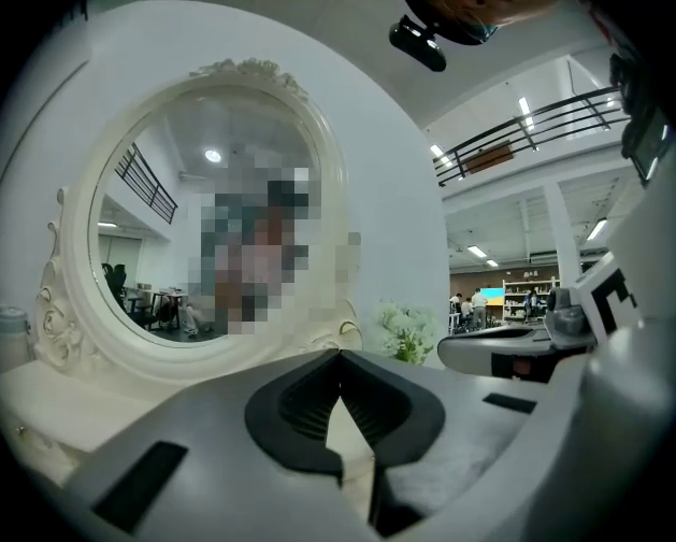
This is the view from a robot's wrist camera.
(1) What's the length of the vector from the spot at pixel [446, 134] to the spot at pixel [389, 264]? Report lengths in centimetres. Just the number.
Solution: 521.0
(2) Measure how far the spot at pixel [400, 355] and the spot at pixel [316, 399] are from each other. Report lengths in centimetres. Just the number.
Solution: 26.9
(3) Depth-wise, which is further back, the spot at pixel [362, 243] or the spot at pixel [446, 134]?
Solution: spot at pixel [446, 134]
(4) How much farther into the scene does the spot at pixel [389, 264] lie than the spot at pixel [314, 202]? Report lengths in centimetres. Just the number.
Solution: 12.0
(5) Looking at this photo, what's the depth of the spot at pixel [341, 355]? Report lengths in centimetres. Just the number.
Solution: 10.1
(6) Does the spot at pixel [400, 355] sit beyond the 20 centimetres mark from the camera? (Y/N)
Solution: Y
(7) What's the range from the camera to the spot at pixel [316, 399]? Report lengths in centimetres. Just the number.
Solution: 7.4
(8) How far do you reckon the spot at pixel [341, 355] is from the spot at pixel [314, 202]? Report lengths in centimetres. Just the number.
Solution: 27.6
